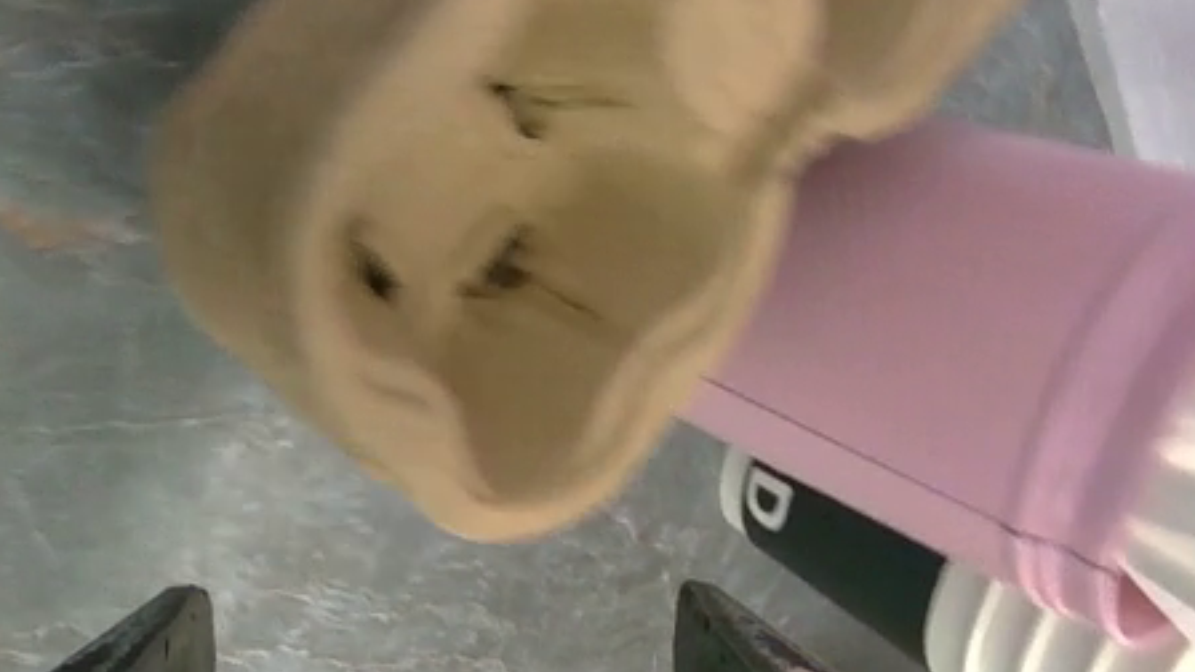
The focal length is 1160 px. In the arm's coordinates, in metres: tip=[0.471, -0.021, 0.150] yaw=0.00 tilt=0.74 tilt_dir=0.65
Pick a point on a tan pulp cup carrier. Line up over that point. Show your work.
Tan pulp cup carrier: at (494, 132)
Going straight down, the gripper lands at: (69, 327)
Offset right in the picture ~ 0.076 m
Offset up in the picture ~ 0.039 m
Picture right, in the arm's axes = (cos(yaw), sin(yaw)) = (cos(0.00), sin(0.00)) = (1.000, 0.000)
Picture up, in the arm's axes = (-sin(yaw), cos(yaw)) = (0.000, 1.000)
Move = offset right * picture right + offset up * picture up = 0.076 * (1.000, 0.000) + 0.039 * (0.000, 1.000) = (0.076, 0.039) m
New position = tip + move = (0.471, -0.021) + (0.076, 0.039) = (0.547, 0.018) m
Length of the move = sqrt(0.076**2 + 0.039**2) = 0.085 m
Already lined up (within 0.02 m)? 0.085 >= 0.02, so no
